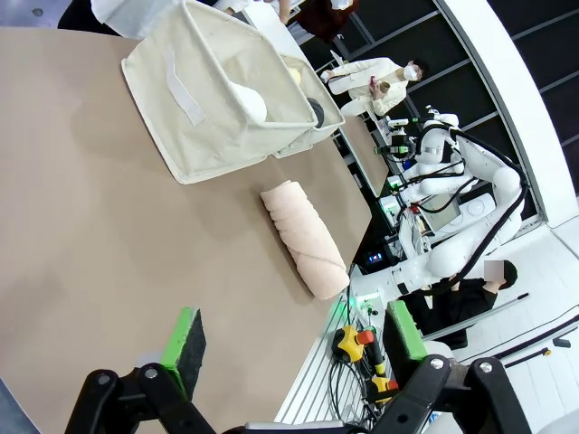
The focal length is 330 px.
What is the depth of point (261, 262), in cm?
49.1
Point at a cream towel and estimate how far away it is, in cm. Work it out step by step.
Position in the image: (306, 237)
Edges: (279, 185), (335, 294)
Apparent size = √((335 − 279)² + (294 − 185)²) = 123 px
Physical size ≈ 20.8 cm
Depth = focal length × physical size ÷ apparent size = 330 × 20.8 ÷ 123 = 55.8 cm
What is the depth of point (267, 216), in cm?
56.4
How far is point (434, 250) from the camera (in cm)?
98.3
